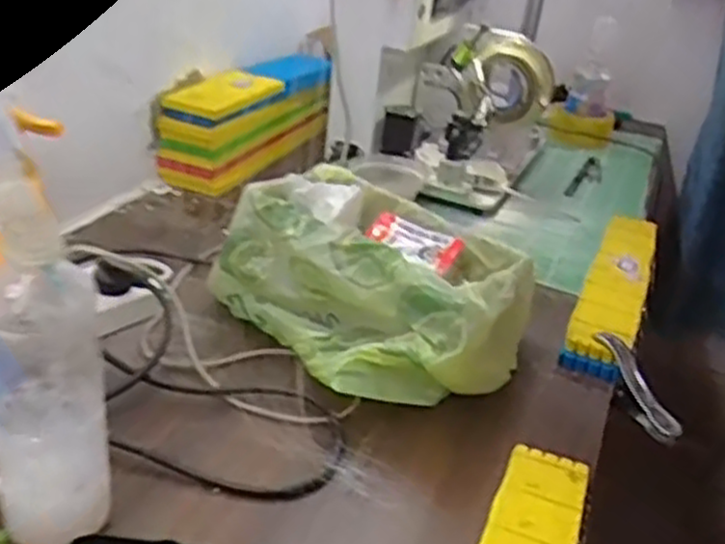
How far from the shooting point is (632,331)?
741 mm

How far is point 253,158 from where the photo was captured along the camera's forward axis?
1.020 metres

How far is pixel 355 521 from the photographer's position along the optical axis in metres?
0.511

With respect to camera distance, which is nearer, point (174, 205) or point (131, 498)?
point (131, 498)

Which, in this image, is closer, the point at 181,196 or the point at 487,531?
the point at 487,531

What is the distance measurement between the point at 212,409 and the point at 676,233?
1095 millimetres

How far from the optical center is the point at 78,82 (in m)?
0.853

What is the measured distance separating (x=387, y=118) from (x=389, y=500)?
23.28 inches

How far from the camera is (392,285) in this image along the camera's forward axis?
24.65 inches

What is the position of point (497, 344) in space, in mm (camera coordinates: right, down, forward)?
(116, 62, 657)

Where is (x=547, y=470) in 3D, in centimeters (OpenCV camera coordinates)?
(13.6, 14.6, 56.5)

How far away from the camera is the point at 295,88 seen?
108.1cm

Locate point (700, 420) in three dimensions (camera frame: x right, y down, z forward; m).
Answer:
(0.687, 0.301, 1.563)

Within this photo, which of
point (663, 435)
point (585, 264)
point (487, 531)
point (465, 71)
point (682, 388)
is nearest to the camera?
point (487, 531)

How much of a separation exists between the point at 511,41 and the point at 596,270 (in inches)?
13.80

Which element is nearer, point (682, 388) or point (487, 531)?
point (487, 531)

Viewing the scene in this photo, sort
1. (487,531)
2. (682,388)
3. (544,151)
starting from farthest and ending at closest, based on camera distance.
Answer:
(682,388) > (544,151) > (487,531)

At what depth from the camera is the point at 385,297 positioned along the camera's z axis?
24.99 inches

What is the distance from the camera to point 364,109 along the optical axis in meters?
0.991

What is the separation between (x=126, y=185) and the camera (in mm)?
932

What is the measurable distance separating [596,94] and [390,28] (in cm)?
50.2

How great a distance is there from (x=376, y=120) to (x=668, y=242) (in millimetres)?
721

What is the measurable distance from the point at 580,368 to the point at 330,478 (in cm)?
28.2
